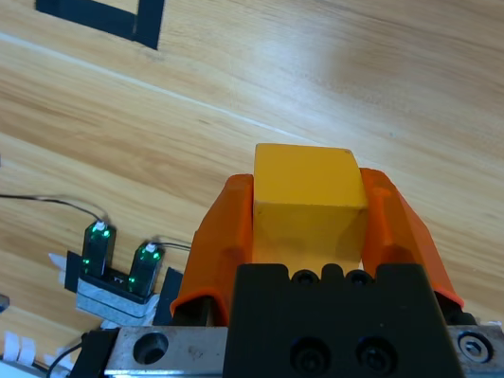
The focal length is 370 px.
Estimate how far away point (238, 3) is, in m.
0.26
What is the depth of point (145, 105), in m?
0.30
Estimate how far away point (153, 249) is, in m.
0.34
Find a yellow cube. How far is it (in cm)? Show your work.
Position in the image: (310, 194)
Edge pixels: (254, 209), (367, 211)
Size in pixels = sqrt((367 - 254)**2 + (211 - 209)**2) = 113 px
True size ~ 3.8 cm
Depth = focal length * true size / size in pixels = 370 * 3.8 / 113 = 12.4 cm
